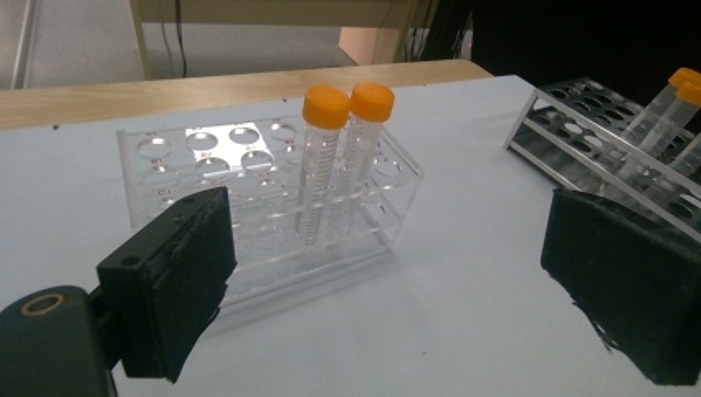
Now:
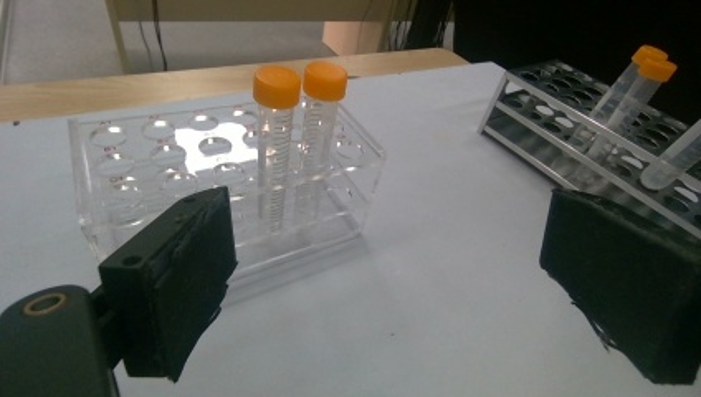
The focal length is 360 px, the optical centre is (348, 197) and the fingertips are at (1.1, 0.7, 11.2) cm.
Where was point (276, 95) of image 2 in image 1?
[326, 115]
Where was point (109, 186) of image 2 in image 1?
[158, 199]
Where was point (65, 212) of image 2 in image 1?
[104, 218]
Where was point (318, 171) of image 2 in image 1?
[356, 189]
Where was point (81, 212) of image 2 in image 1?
[133, 223]
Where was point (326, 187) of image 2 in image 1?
[360, 203]
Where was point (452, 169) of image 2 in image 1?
[478, 185]
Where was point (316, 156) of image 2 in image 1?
[354, 173]
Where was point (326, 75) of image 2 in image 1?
[373, 96]
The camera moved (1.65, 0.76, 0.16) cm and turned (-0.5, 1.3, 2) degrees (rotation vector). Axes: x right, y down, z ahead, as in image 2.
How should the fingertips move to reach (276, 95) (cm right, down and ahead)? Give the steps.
In image 1: (326, 115)
Lens distortion: small
Without the rotation = (326, 115) rotated by (0.5, -1.3, -2) degrees = (315, 113)
Parallax in x = 315 - 276 = 39 px
Pixels from centre = 315 - 348 = -33 px
Depth = (focal length * move right - pixels from centre * move ahead) / parallax = (360 * 1.65 - (-33) * 0.16) / 39 = (594 - (-5.28)) / 39 = 599.28 / 39 = 15.4 cm
Right of the camera = (x - centre x) * depth / focal length = (276 - 348) * 15.4 / 360 = -3.1 cm
Down from the camera = (y - centre y) * depth / focal length = (95 - 197) * 15.4 / 360 = -4.4 cm
Offset = (right, down, depth) - fingertips = (-3.1, -4.4, 15.4) - (1.1, 0.7, 11.2) = (-4.2, -5.1, 4.2) cm
If I closed now, would that point be between the fingertips? no
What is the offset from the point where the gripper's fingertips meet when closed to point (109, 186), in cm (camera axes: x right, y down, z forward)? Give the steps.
In image 1: (158, 199)
Lens distortion: small
Without the rotation = (158, 199) rotated by (0.5, -1.3, -2) degrees = (148, 203)
Parallax in x = 148 - 109 = 39 px
Pixels from centre = 148 - 348 = -200 px
Depth = (focal length * move right - pixels from centre * move ahead) / parallax = (360 * 1.65 - (-200) * 0.16) / 39 = (594 - (-32)) / 39 = 626 / 39 = 16.1 cm
Right of the camera = (x - centre x) * depth / focal length = (109 - 348) * 16.1 / 360 = -10.7 cm
Down from the camera = (y - centre y) * depth / focal length = (186 - 197) * 16.1 / 360 = -0.5 cm
Offset = (right, down, depth) - fingertips = (-10.7, -0.5, 16.1) - (1.1, 0.7, 11.2) = (-11.8, -1.2, 4.9) cm
If I closed now, would that point be between the fingertips? no
